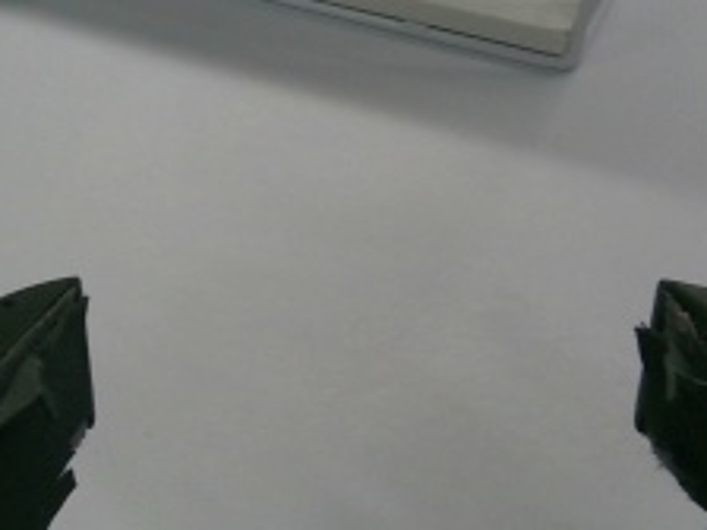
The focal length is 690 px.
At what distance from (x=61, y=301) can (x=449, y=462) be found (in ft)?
0.364

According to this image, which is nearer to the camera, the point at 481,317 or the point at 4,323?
the point at 4,323

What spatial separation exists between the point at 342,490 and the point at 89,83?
0.606 feet

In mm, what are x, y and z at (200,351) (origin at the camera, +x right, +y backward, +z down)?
(-43, -188, 24)

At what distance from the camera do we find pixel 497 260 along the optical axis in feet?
0.665

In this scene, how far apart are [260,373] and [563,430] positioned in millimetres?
78

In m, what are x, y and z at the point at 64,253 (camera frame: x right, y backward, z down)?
(-0.091, -0.210, -0.003)

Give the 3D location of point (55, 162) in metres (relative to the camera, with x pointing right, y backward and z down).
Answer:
(-0.105, -0.234, -0.036)

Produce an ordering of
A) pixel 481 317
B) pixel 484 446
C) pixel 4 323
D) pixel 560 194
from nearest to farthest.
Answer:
pixel 4 323 < pixel 484 446 < pixel 481 317 < pixel 560 194

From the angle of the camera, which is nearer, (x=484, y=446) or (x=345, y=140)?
(x=484, y=446)

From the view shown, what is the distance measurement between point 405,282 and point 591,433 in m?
0.063

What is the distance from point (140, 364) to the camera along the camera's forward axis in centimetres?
18.6

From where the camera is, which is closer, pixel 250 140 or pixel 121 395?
pixel 121 395

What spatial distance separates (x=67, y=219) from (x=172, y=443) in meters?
0.090

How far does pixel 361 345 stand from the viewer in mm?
188

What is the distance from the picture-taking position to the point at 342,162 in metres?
0.229

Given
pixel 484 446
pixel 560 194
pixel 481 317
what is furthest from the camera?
pixel 560 194

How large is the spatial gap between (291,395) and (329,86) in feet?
0.403

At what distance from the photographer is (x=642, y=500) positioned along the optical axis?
161 mm

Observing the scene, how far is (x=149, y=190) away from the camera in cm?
22.4

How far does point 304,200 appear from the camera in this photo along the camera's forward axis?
0.720ft

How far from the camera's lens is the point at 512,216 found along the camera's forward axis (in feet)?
0.697

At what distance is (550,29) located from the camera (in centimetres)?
24.2
